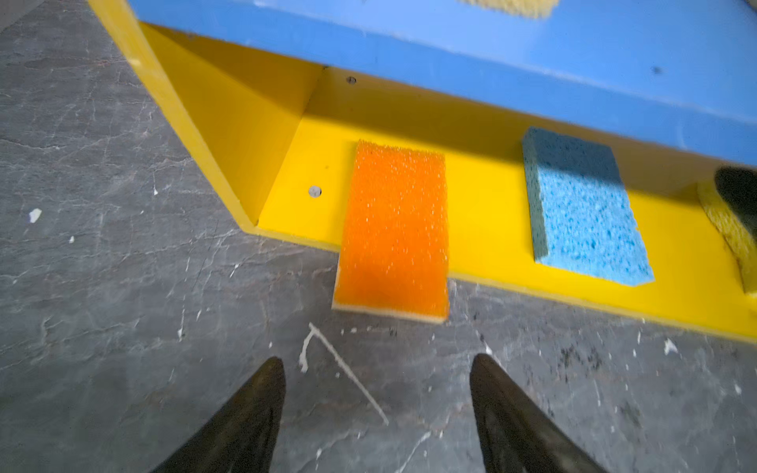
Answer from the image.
To touch the blue sponge at (587, 239) and then the rectangular orange foam sponge at (392, 268), should the gripper travel to the right or left?
Answer:
left
Which way should the blue sponge at (587, 239) slide to get farther from the centre of the photo, right or left?
Answer:
right
